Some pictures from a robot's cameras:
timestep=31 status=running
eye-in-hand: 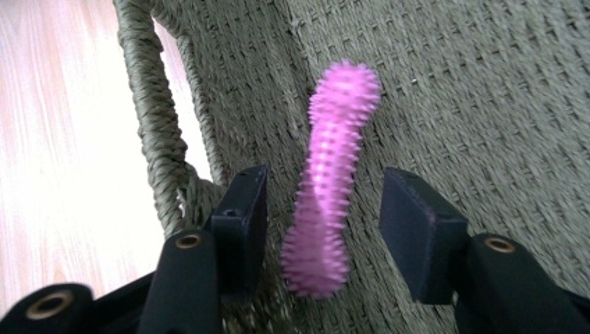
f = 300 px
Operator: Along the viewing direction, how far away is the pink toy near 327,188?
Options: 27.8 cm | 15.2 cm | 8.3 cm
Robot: 15.2 cm
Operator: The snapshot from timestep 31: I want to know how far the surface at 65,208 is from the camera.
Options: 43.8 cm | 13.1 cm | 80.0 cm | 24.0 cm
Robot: 24.0 cm
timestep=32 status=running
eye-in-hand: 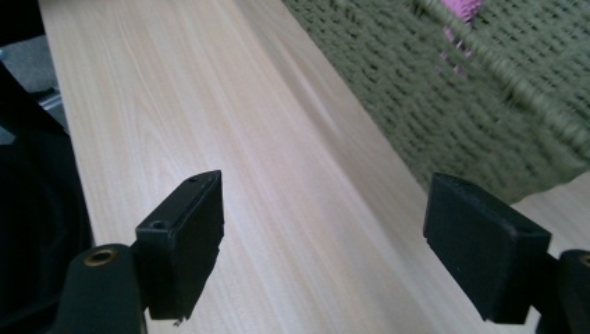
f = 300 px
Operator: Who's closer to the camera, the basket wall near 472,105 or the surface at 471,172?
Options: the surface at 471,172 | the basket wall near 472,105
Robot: the basket wall near 472,105
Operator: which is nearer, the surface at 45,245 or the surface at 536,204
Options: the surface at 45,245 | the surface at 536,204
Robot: the surface at 536,204
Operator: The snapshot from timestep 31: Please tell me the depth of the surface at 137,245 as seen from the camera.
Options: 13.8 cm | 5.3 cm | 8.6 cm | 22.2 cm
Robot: 22.2 cm
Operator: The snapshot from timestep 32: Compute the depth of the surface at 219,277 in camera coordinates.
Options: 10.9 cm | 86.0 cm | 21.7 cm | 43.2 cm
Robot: 21.7 cm
